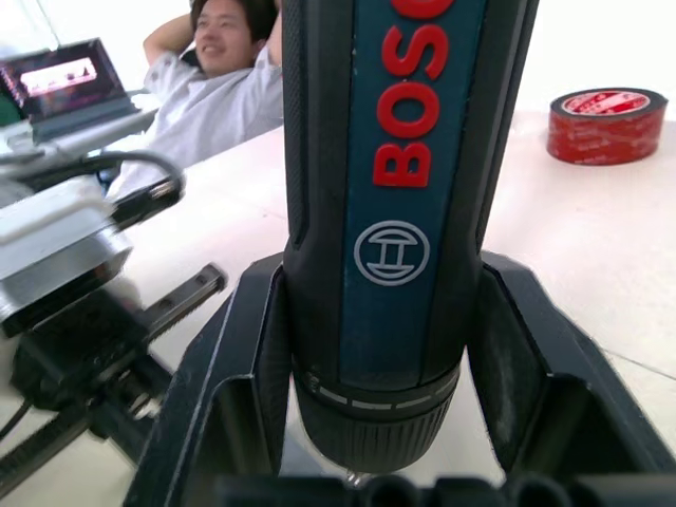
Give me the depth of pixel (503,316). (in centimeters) Depth: 6.8 cm.
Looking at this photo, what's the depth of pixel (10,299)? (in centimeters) It's about 10.3 cm away.
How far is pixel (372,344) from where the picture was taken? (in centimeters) 7.4 cm.
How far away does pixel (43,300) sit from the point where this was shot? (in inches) Roughly 4.3 in.
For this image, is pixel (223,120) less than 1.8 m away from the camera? Yes.
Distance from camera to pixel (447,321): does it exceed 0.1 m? No.
